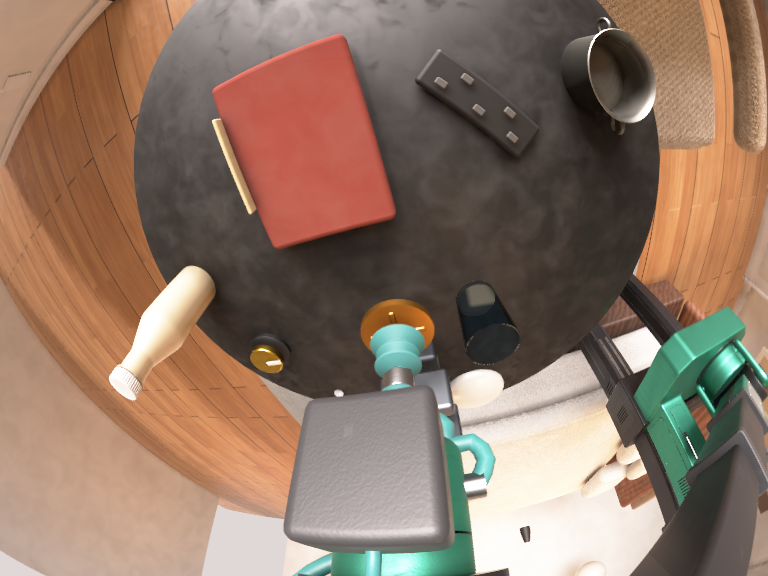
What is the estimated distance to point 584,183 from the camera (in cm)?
31.7

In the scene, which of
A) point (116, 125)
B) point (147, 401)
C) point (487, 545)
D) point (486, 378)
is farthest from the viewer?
point (487, 545)

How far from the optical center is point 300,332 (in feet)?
1.53

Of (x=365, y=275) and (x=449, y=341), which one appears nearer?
(x=365, y=275)

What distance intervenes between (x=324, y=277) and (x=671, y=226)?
1951 mm

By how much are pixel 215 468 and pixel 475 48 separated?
4712mm

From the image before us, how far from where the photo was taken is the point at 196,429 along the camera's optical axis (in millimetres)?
2415

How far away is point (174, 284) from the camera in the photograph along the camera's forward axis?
1.136ft

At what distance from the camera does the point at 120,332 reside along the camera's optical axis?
64.71 inches

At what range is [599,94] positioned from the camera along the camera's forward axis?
0.798ft

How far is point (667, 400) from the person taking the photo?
0.45 m

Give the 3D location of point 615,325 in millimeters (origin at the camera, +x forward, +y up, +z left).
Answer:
(1251, -203, -1254)

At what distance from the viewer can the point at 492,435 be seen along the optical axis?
1.13m

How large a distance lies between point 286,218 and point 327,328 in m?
0.20

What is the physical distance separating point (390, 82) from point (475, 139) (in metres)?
0.12

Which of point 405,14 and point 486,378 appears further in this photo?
point 486,378

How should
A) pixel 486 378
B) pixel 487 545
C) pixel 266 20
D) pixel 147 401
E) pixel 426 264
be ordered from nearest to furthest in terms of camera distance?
pixel 266 20 → pixel 426 264 → pixel 486 378 → pixel 147 401 → pixel 487 545

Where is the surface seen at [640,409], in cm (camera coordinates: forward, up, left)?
(53.6, -32.7, -69.1)

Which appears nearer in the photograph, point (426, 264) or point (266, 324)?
point (426, 264)

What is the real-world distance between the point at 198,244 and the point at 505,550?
477.7cm

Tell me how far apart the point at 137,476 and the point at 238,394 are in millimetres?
3639

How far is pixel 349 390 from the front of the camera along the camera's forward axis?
0.55 metres

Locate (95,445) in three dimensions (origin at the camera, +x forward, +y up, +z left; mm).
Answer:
(2319, -2247, 4116)
